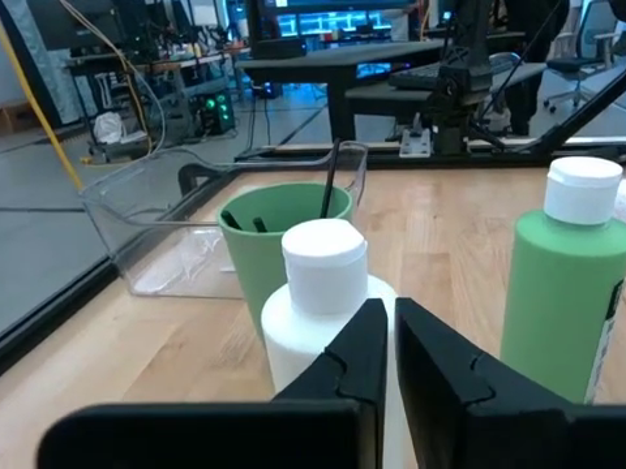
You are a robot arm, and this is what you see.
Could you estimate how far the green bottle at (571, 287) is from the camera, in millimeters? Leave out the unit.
170
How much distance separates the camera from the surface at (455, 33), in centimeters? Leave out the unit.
60
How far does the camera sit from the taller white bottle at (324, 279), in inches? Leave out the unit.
5
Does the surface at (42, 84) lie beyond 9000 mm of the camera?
no
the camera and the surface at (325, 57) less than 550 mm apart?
no
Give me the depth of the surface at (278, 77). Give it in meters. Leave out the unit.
1.22
